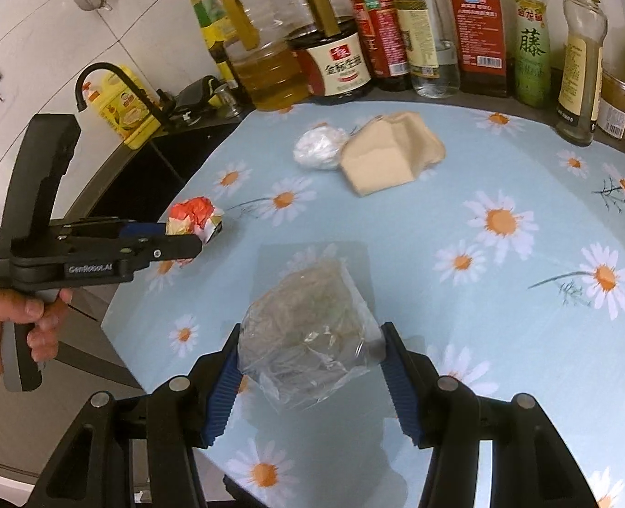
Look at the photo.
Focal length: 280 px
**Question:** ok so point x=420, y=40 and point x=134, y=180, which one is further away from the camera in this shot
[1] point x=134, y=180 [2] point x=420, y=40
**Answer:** [1] point x=134, y=180

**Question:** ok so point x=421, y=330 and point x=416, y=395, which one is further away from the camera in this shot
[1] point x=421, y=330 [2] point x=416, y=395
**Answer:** [1] point x=421, y=330

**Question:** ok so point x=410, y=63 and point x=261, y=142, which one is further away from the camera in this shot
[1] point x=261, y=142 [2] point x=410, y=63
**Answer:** [1] point x=261, y=142

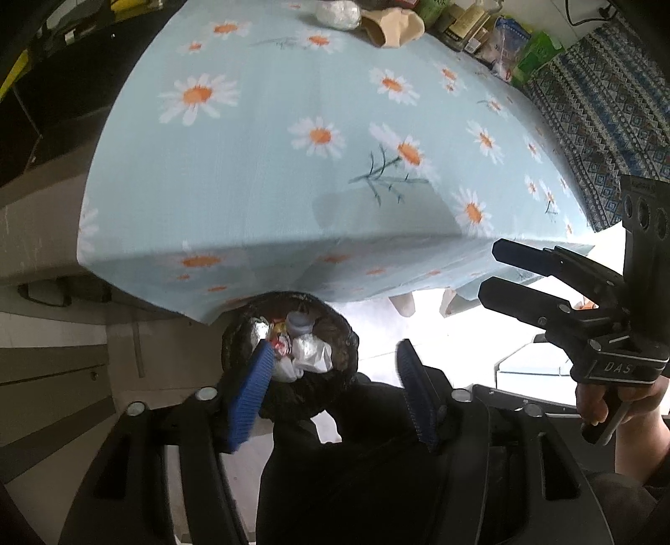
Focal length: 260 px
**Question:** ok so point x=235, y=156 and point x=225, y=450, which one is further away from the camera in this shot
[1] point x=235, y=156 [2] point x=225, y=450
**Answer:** [1] point x=235, y=156

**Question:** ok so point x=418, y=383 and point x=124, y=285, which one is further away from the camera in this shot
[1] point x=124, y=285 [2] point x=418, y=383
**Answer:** [1] point x=124, y=285

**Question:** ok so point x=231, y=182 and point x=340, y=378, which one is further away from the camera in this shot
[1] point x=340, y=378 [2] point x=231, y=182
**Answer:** [1] point x=340, y=378

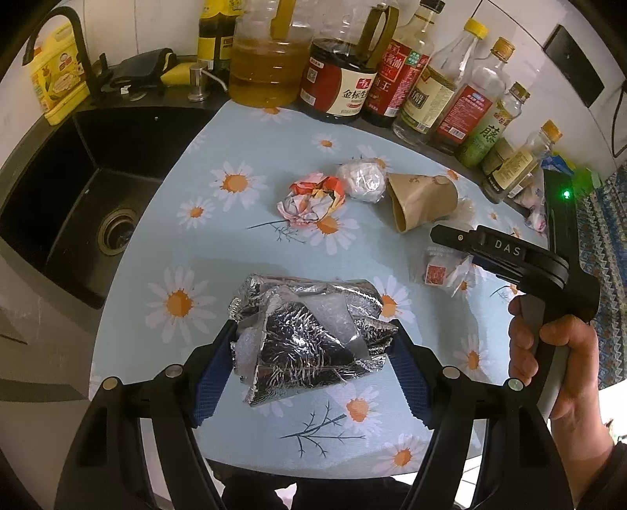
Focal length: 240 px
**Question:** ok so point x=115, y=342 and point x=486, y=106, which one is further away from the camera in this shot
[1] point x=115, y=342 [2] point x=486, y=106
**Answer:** [2] point x=486, y=106

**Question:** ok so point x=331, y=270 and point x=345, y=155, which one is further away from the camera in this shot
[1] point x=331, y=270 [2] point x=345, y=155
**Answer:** [2] point x=345, y=155

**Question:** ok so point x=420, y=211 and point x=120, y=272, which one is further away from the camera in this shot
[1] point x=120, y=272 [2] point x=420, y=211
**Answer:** [2] point x=420, y=211

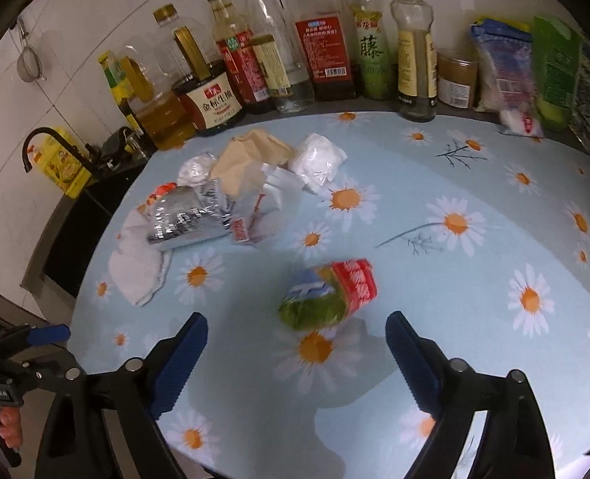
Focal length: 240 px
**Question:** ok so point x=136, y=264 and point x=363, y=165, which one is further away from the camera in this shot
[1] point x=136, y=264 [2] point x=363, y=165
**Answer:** [2] point x=363, y=165

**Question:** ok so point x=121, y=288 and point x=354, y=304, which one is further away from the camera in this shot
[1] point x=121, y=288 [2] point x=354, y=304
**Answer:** [1] point x=121, y=288

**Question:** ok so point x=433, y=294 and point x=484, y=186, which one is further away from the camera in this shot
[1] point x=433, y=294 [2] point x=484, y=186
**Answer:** [2] point x=484, y=186

